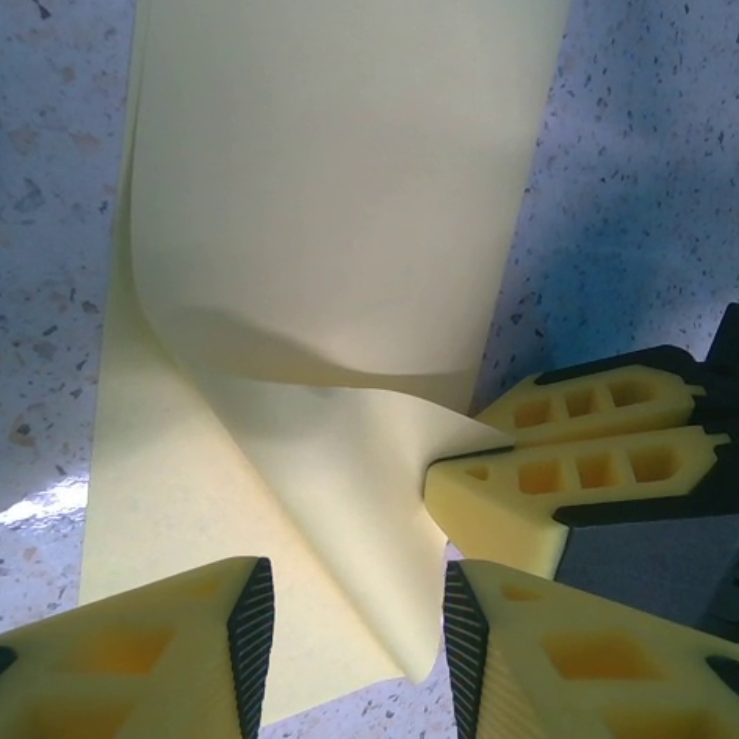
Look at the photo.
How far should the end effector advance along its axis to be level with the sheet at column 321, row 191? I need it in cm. 5.9 cm in the pointing direction.
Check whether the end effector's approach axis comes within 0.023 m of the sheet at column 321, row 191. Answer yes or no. no
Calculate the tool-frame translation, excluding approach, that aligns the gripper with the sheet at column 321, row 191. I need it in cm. Move the gripper 0.8 cm left and 4.7 cm up.
